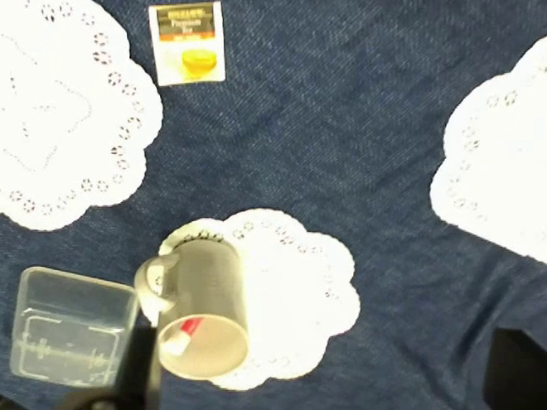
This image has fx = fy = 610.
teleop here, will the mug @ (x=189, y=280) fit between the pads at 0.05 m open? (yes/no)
no
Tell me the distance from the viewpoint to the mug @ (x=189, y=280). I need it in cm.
56.8 cm, roughly.
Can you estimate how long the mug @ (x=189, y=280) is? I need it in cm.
Around 13.7 cm, longest side.
